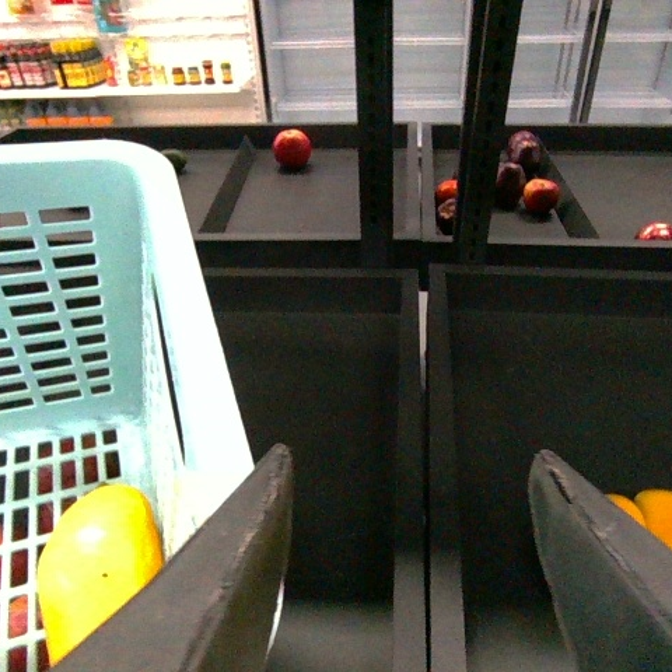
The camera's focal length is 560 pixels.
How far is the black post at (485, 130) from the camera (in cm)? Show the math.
True size ≈ 5.1 cm
Edges: (462, 128), (500, 132)
Apparent size = √((500 - 462)² + (132 - 128)²) = 38 px
Distance from the camera = focal length × true size / apparent size = 560 × 5.1 / 38 = 75.2 cm
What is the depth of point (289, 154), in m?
1.348
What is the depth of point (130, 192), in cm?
30.3
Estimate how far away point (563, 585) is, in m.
0.088
